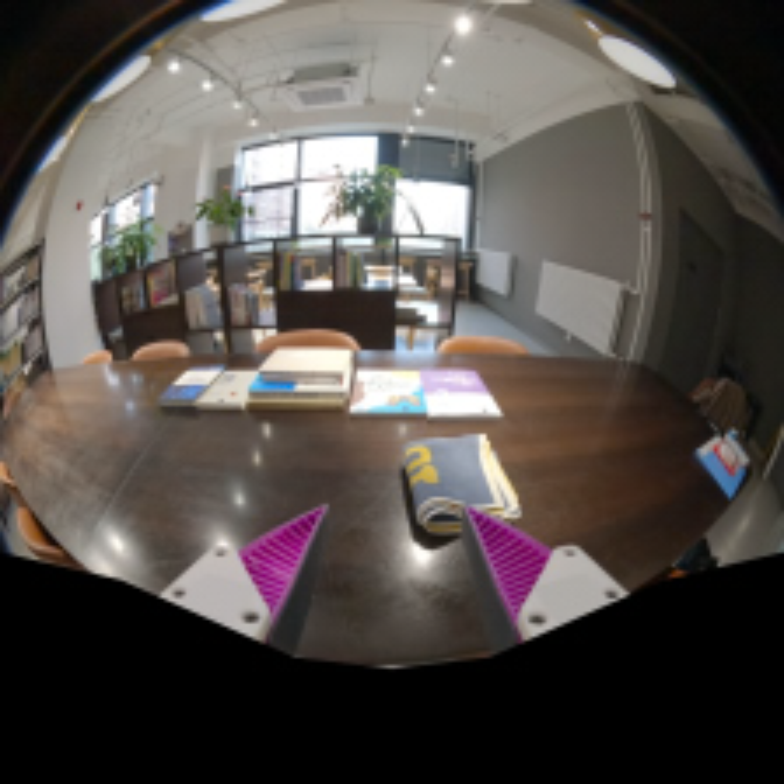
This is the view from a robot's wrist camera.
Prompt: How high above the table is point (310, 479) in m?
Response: 0.000 meters

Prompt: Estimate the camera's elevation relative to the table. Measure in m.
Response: 0.406 meters

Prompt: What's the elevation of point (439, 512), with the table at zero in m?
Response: 0.043 meters

